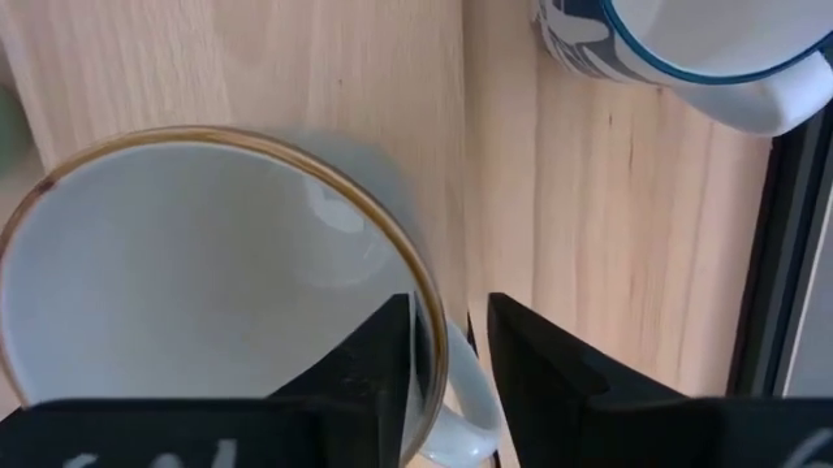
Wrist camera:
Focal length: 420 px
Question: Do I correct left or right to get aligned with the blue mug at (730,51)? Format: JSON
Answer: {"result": "right"}

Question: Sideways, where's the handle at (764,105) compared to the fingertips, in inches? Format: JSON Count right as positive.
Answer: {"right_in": 4.4}

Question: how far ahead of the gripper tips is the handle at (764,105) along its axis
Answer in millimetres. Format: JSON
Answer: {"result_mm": 58}

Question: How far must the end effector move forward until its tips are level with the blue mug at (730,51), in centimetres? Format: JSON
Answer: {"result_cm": 4.5}

